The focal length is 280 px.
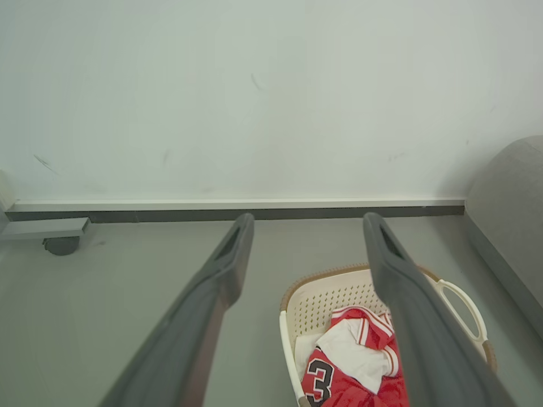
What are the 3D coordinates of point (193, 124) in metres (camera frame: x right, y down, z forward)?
(-0.165, -0.169, 0.618)

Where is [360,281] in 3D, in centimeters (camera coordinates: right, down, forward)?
(16.3, 14.5, 48.5)

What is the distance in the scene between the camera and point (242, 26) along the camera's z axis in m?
0.520

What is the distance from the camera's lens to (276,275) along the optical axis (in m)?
0.625

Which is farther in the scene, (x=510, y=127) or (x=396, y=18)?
(x=510, y=127)

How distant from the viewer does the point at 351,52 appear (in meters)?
0.548

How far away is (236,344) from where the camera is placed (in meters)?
0.503

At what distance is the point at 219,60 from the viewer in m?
0.551

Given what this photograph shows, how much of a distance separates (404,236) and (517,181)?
295 mm

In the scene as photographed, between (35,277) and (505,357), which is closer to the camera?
(505,357)

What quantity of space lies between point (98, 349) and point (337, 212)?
2.002 feet

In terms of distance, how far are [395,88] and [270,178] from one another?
1.164ft

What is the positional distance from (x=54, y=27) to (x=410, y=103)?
0.706 metres

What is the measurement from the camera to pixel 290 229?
740 millimetres

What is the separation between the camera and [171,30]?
52.2 centimetres

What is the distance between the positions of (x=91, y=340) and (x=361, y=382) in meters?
0.480

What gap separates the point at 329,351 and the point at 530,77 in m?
0.776

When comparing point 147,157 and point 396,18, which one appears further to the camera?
point 147,157

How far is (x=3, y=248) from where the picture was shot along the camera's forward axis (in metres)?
0.663

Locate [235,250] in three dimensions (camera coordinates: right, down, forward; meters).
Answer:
(-0.012, 0.016, 0.096)

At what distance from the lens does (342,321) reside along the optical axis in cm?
49.6
